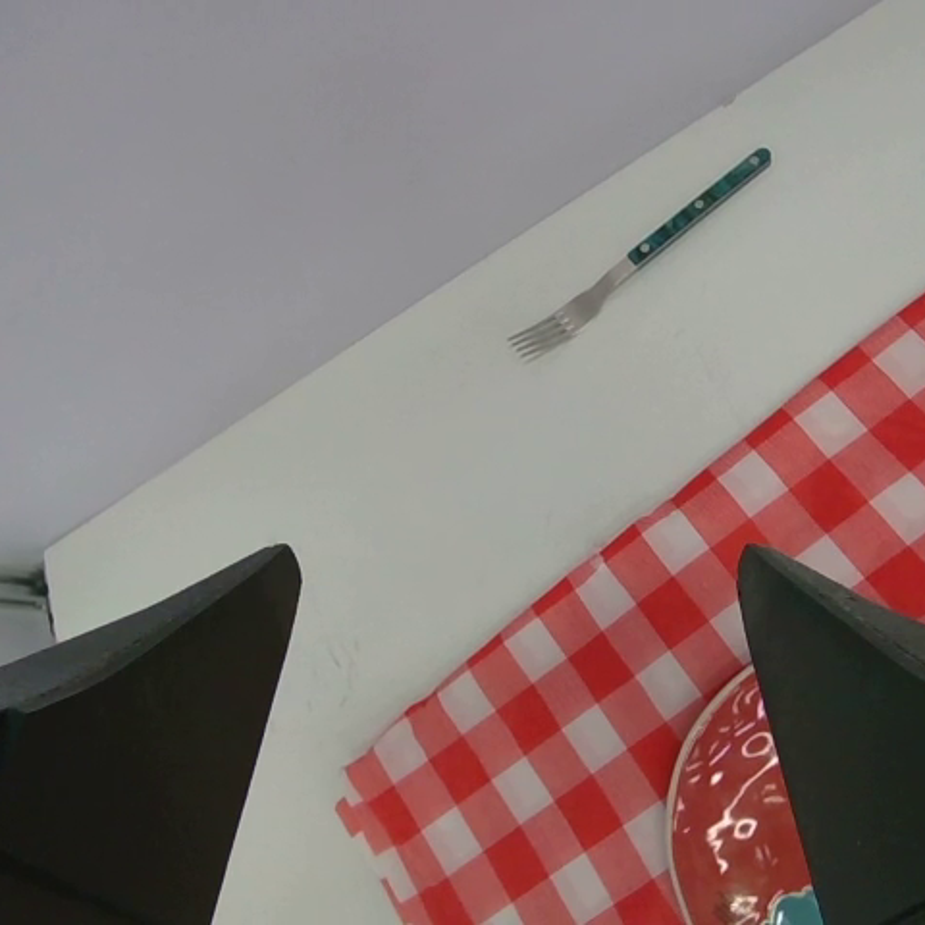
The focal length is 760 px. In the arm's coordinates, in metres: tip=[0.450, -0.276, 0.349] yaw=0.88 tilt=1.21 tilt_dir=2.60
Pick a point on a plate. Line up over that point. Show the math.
Plate: pixel (735, 843)
Where the gripper would land: (742, 656)
Error right in the image: about -0.011 m
Error up in the image: about -0.100 m
Image right, in the arm's axes = (cos(yaw), sin(yaw)) = (cos(0.88), sin(0.88)) = (0.637, 0.771)
Image up, in the arm's axes = (-sin(yaw), cos(yaw)) = (-0.771, 0.637)
Move = error right * image right + error up * image up = -0.011 * (0.637, 0.771) + (-0.100) * (-0.771, 0.637) = (0.070, -0.072) m
New position = tip + move = (0.450, -0.276) + (0.070, -0.072) = (0.520, -0.348) m
Distance to move = sqrt(0.070^2 + (-0.072)^2) = 0.100 m
Already lined up (within 0.02 m)? 0.100 >= 0.02, so no
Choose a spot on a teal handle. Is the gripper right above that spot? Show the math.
Teal handle: pixel (725, 187)
Where the gripper would land: (742, 656)
Error right in the image: about 0.017 m (measured parallel to the ground, though from here the point appears left of the landing spot)
Error up in the image: about 0.310 m
Image right, in the arm's axes = (cos(yaw), sin(yaw)) = (cos(0.88), sin(0.88)) = (0.637, 0.771)
Image up, in the arm's axes = (-sin(yaw), cos(yaw)) = (-0.771, 0.637)
Move = error right * image right + error up * image up = 0.017 * (0.637, 0.771) + 0.310 * (-0.771, 0.637) = (-0.228, 0.211) m
New position = tip + move = (0.450, -0.276) + (-0.228, 0.211) = (0.222, -0.065) m
Distance to move = sqrt((-0.228)^2 + 0.211^2) = 0.311 m
Lined up (within 0.02 m)? 0.311 >= 0.02, so no
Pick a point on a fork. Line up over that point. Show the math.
Fork: pixel (532, 342)
Where the gripper would land: (742, 656)
Error right in the image: about -0.127 m
Error up in the image: about 0.224 m
Image right, in the arm's axes = (cos(yaw), sin(yaw)) = (cos(0.88), sin(0.88)) = (0.637, 0.771)
Image up, in the arm's axes = (-sin(yaw), cos(yaw)) = (-0.771, 0.637)
Move = error right * image right + error up * image up = -0.127 * (0.637, 0.771) + 0.224 * (-0.771, 0.637) = (-0.254, 0.045) m
New position = tip + move = (0.450, -0.276) + (-0.254, 0.045) = (0.196, -0.231) m
Distance to move = sqrt((-0.254)^2 + 0.045^2) = 0.258 m
Already lined up (within 0.02 m)? 0.258 >= 0.02, so no
